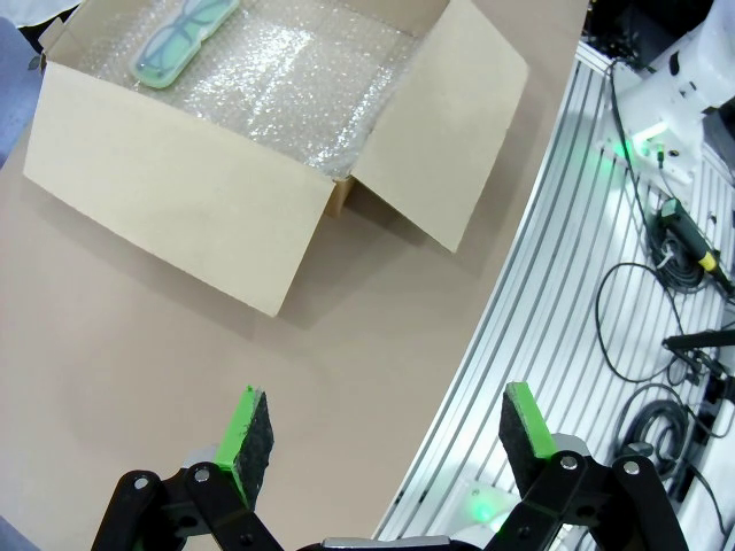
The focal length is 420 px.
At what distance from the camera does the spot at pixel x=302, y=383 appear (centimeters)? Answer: 37.8 centimeters.
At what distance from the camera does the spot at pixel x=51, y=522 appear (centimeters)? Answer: 31.3 centimeters.
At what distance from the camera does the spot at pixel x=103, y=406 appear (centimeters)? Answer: 34.7 centimeters.
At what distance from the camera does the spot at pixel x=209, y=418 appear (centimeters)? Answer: 36.2 centimeters.
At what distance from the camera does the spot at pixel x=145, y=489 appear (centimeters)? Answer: 8.4 centimeters.
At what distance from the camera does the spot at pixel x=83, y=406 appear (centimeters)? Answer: 34.4 centimeters.
